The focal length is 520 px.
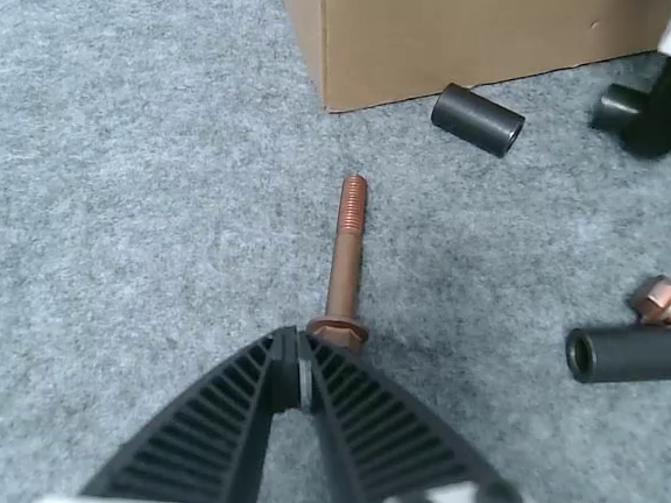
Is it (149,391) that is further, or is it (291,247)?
(291,247)

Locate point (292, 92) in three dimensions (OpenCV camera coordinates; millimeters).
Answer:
(-19, -72, 239)

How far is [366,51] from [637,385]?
6.12 inches

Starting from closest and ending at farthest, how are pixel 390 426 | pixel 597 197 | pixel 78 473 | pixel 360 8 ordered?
pixel 390 426 < pixel 78 473 < pixel 360 8 < pixel 597 197

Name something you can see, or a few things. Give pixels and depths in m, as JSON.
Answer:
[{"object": "cardboard box", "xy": [460, 33], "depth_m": 0.211}, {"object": "desk", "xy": [132, 205], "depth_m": 0.208}]

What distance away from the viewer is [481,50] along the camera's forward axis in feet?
0.729

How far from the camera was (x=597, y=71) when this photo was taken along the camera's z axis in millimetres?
249

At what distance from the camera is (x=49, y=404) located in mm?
171

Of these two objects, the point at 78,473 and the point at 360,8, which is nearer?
the point at 78,473

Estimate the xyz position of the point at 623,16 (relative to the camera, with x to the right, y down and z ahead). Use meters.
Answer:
(0.122, -0.099, 0.225)

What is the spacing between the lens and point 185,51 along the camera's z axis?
0.251 metres

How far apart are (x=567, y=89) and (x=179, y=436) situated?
0.228m

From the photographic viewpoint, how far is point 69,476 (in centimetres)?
16.0

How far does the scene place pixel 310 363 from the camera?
0.115 metres

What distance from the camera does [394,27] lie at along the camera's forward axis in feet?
0.660

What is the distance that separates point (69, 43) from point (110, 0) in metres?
0.035

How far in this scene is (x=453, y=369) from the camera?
0.179 meters

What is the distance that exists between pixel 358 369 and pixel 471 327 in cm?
8.6
